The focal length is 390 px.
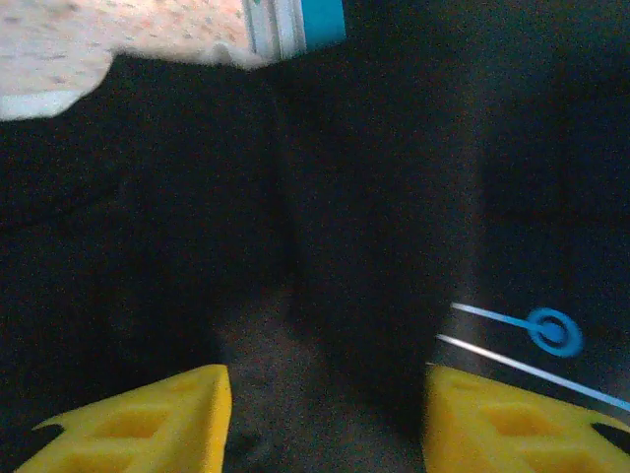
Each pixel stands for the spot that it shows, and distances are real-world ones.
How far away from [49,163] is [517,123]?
0.15m

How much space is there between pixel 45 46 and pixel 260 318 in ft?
0.38

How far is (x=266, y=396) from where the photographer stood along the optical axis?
3.75 inches

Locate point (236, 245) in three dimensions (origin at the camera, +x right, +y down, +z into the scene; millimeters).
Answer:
(-21, 1, 104)

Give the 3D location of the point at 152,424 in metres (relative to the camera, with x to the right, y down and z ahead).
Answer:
(-0.031, 0.034, 0.071)

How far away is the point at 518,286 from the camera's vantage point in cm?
14.2

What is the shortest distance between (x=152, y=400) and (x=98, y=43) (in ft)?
0.41

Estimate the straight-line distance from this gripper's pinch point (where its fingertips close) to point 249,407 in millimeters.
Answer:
19

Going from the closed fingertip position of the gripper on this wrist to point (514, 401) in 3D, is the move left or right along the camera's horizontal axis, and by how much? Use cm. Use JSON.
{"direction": "right", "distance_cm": 3.5}

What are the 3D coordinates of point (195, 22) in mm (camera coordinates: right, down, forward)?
(-47, -85, 148)

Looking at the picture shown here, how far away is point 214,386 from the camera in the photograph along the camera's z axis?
0.263 ft

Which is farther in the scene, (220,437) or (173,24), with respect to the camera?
(173,24)

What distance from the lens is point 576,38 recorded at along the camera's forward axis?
11.1 centimetres

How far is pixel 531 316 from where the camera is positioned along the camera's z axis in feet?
0.46

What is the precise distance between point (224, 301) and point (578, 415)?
78 mm

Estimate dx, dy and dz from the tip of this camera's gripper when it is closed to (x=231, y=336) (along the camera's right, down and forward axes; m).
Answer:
(-0.023, -0.010, 0.005)

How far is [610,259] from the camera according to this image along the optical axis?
0.374 feet

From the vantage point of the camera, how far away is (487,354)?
160 millimetres

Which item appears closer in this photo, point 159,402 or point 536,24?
point 159,402

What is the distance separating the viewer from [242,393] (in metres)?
0.10

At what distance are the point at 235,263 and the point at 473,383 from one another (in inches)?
2.49

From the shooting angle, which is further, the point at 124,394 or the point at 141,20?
the point at 141,20

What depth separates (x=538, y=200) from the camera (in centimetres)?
12.9

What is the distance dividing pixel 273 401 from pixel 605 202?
0.360 feet

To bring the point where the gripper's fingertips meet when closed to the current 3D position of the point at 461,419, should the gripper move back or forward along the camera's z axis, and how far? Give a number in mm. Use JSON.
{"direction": "back", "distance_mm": 28}

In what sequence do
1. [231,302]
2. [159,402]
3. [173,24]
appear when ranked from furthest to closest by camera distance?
1. [173,24]
2. [231,302]
3. [159,402]

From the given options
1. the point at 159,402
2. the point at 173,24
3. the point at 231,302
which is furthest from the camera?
the point at 173,24
